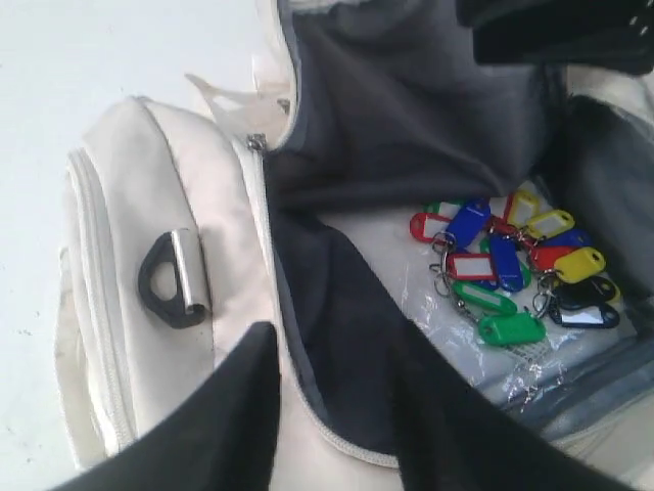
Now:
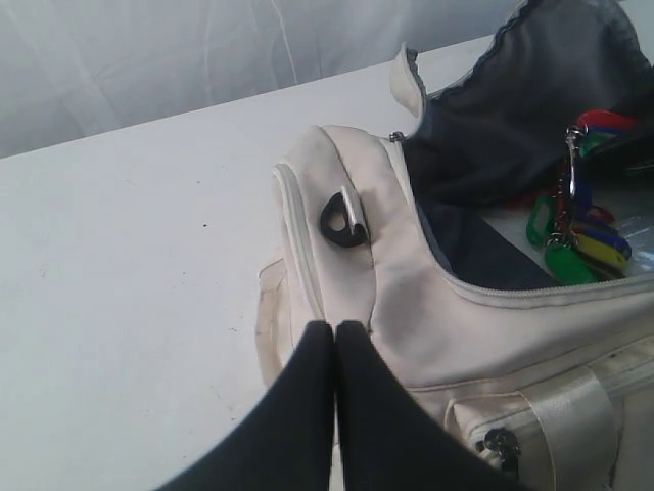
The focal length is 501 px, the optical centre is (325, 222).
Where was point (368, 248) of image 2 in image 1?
[208, 323]
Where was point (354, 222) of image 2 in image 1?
[189, 300]
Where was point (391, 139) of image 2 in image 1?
[249, 147]
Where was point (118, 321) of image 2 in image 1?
out of view
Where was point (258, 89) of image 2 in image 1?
out of view
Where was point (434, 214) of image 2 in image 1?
[297, 257]
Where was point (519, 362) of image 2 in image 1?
out of view
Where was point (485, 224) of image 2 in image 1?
[354, 253]
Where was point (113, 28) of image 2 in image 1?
out of view
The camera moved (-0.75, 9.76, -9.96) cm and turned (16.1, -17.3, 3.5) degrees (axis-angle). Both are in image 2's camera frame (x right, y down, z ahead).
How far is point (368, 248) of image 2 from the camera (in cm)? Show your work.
Match in image 1: (208, 323)
Lens distortion: small
Corrected for the turn = (208, 323) rotated by (-16.1, 17.3, -3.5) degrees = (370, 482)
Parallax in y = 482 - 248 = 234 px
Pixels from centre = 482 - 222 = 260 px
Depth = (focal length * move down - pixels from centre * move ahead) / parallax = (501 * 9.76 - 260 * (-9.96)) / 234 = (4889.76 - (-2589.6)) / 234 = 7479.36 / 234 = 32.0 cm
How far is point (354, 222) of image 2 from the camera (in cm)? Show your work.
Match in image 1: (189, 300)
Lens distortion: small
Corrected for the turn = (189, 300) rotated by (-16.1, 17.3, -3.5) degrees = (349, 454)
Parallax in y = 454 - 222 = 232 px
Pixels from centre = 454 - 222 = 232 px
Depth = (focal length * move down - pixels from centre * move ahead) / parallax = (501 * 9.76 - 232 * (-9.96)) / 232 = (4889.76 - (-2310.72)) / 232 = 7200.48 / 232 = 31.0 cm
